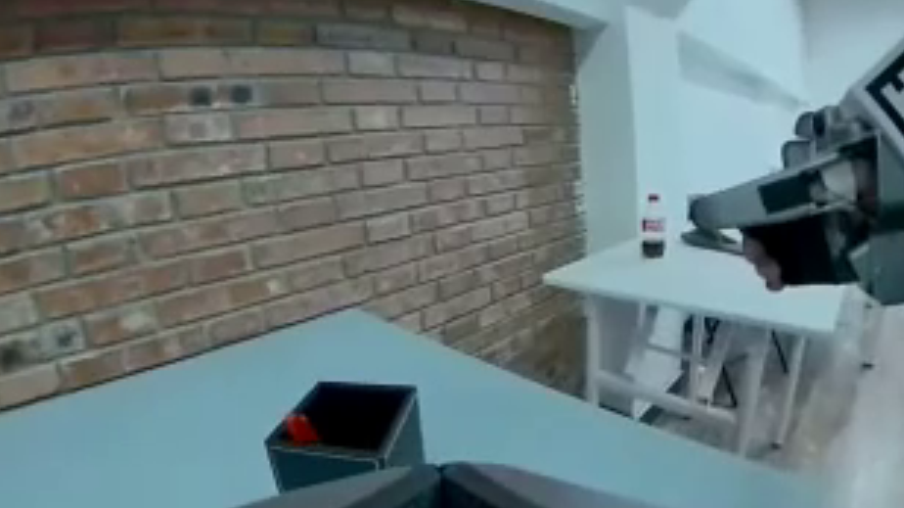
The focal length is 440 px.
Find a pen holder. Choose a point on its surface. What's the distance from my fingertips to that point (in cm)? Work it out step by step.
Where the fingertips would meet: at (451, 442), depth ~ 11.0 cm
Pen holder: at (347, 436), depth ~ 33.3 cm
Ahead = object depth - fingertip depth = 33.3 - 11.0 = 22.3 cm
Right of the fingertips ~ -6.6 cm
Down from the fingertips ~ 10.4 cm
Straight-line distance = sqrt(ahead**2 + right**2 + down**2) = sqrt(22.3**2 + (-6.6)**2 + 10.4**2) = 25.5 cm
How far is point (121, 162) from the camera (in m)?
0.598
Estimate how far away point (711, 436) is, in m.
1.262
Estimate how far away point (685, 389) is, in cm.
155.3
